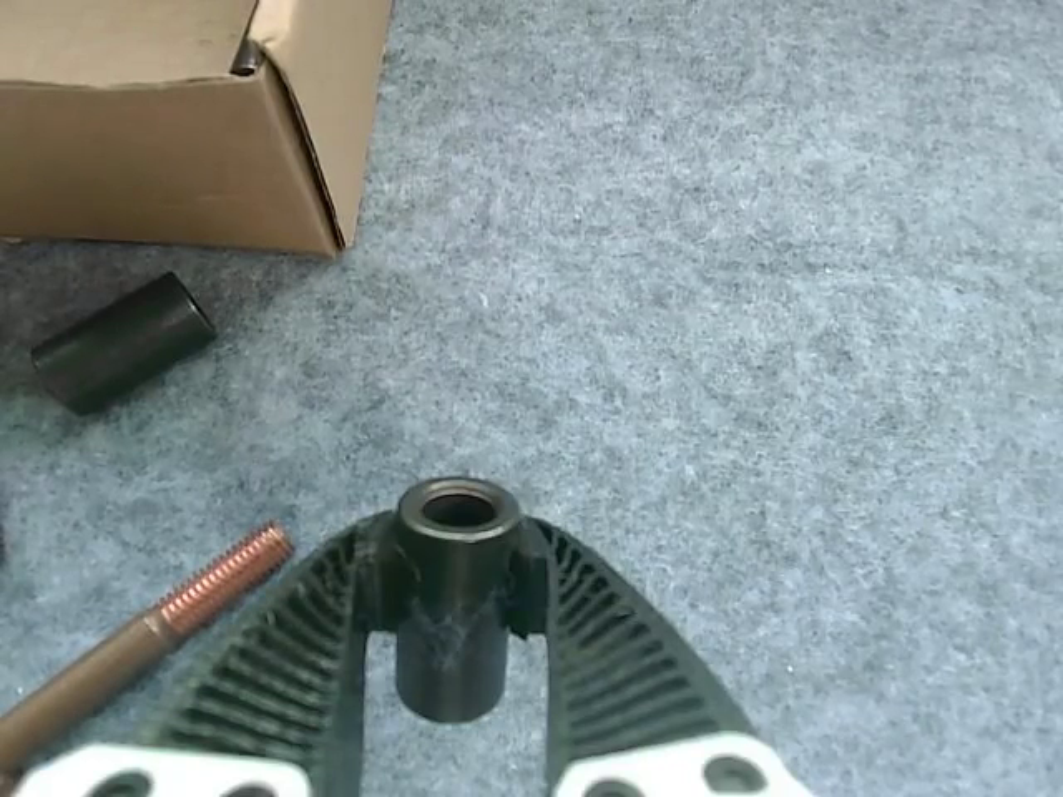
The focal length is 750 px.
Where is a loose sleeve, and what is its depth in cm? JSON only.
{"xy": [122, 342], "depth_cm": 16.2}
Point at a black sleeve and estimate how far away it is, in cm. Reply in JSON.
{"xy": [454, 581], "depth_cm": 10.6}
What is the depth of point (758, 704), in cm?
15.2
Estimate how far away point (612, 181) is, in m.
0.20
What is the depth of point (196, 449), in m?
0.17
